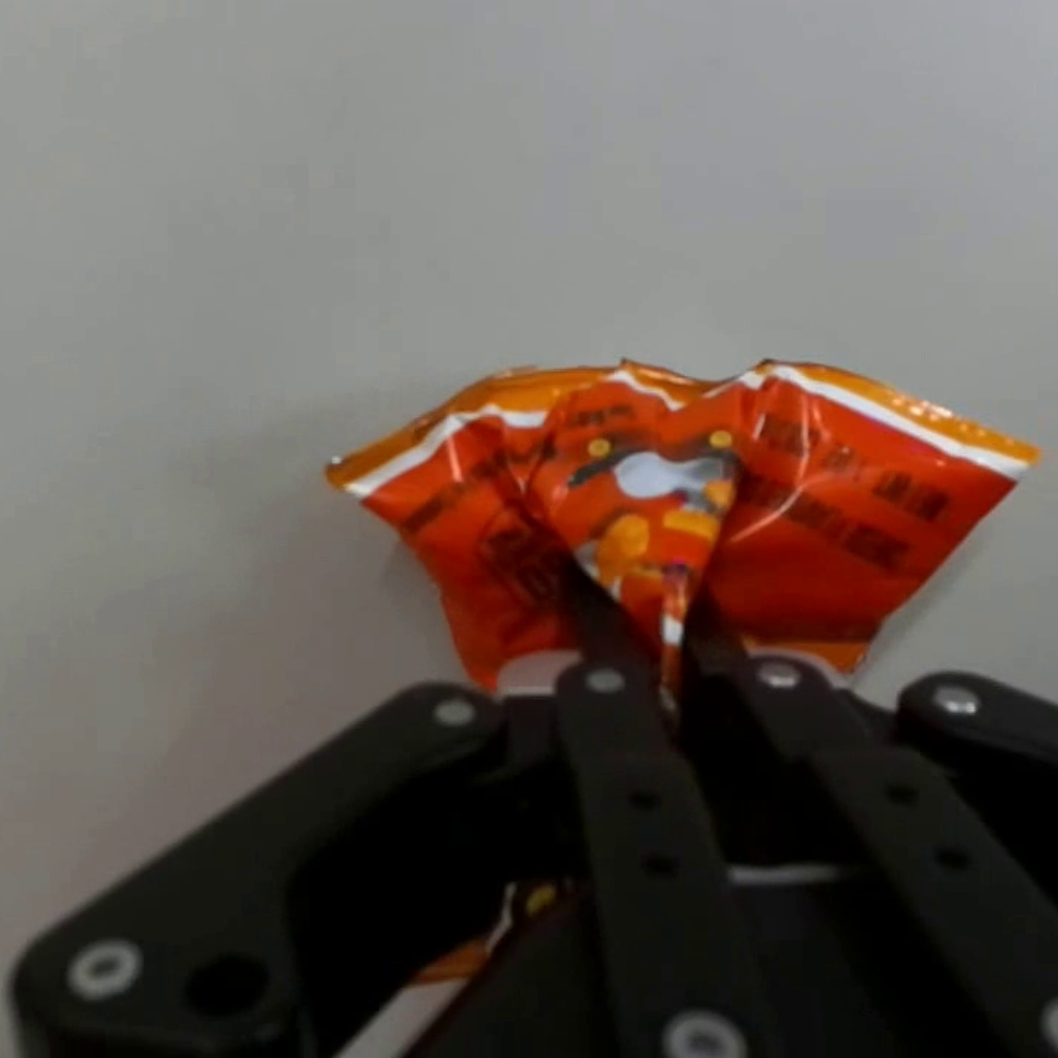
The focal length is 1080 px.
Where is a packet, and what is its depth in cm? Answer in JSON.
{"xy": [854, 515], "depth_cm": 15.3}
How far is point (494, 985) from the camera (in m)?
0.086
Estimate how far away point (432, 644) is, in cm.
21.2
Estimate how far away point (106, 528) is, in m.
0.201
